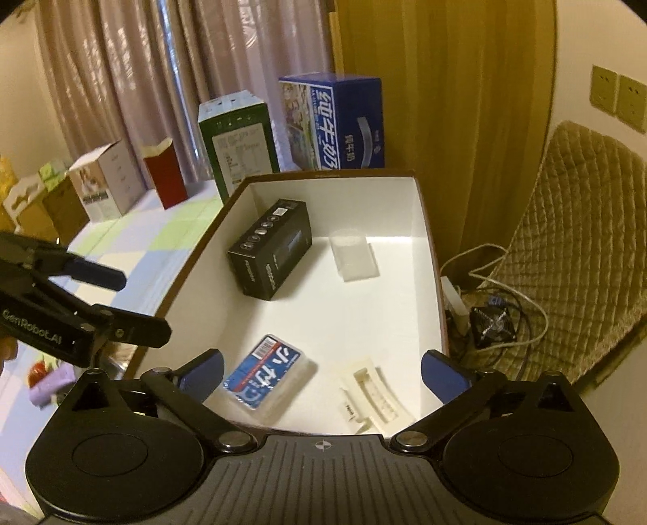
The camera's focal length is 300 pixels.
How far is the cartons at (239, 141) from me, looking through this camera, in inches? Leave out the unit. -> 19.1
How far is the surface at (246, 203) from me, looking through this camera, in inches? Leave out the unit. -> 16.3
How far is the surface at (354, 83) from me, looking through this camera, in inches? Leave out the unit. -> 15.6
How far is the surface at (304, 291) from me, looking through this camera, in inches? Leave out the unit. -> 15.8
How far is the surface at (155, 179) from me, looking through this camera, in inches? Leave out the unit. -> 22.9
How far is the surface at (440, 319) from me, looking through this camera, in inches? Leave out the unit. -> 8.5
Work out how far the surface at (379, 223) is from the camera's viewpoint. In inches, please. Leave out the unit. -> 17.3
